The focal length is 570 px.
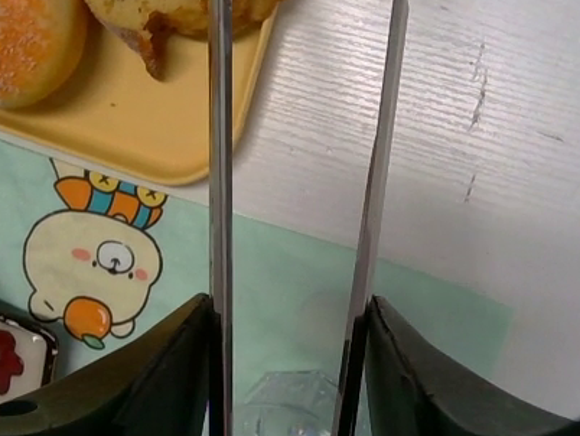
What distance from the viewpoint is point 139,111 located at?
0.264 meters

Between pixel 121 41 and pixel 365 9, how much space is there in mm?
111

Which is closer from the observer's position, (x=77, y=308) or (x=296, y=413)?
(x=296, y=413)

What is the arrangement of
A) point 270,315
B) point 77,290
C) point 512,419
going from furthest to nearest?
point 77,290 > point 270,315 > point 512,419

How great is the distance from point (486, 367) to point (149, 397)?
194 millimetres

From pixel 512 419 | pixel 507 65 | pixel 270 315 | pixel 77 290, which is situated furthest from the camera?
pixel 77 290

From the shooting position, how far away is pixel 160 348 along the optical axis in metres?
0.103

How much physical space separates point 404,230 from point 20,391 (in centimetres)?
20.4

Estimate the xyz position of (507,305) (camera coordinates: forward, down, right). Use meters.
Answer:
(0.239, 0.038, 0.094)

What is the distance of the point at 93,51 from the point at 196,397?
200 mm

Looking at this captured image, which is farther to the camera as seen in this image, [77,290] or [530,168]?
[77,290]

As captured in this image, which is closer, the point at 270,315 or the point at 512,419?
the point at 512,419

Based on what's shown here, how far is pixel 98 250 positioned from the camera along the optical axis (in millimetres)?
278

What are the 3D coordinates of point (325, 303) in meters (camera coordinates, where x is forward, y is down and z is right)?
(0.256, 0.039, 0.016)

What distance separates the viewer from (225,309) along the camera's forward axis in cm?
26.4

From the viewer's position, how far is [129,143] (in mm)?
266

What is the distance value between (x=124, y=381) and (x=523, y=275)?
195mm

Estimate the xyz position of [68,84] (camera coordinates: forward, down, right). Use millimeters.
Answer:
(271, -62, -103)

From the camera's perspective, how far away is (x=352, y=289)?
24.3cm

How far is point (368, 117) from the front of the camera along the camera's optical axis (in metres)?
0.245

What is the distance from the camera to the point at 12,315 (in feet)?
0.899

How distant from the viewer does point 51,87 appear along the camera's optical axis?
247 millimetres
